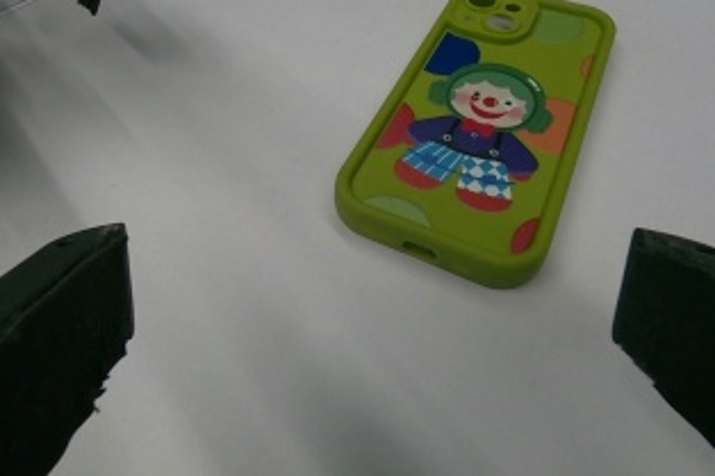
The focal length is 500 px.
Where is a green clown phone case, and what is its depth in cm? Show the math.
Pixel: (456, 174)
Edge pixels: (389, 96), (575, 158)
Size in the image = sqrt((575 - 389)^2 + (158 - 96)^2) = 196 px
True size ≈ 7.3 cm
Distance = focal length * true size / size in the image = 500 * 7.3 / 196 = 18.6 cm
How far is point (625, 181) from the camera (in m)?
0.183
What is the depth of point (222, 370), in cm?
15.5
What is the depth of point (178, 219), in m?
0.190
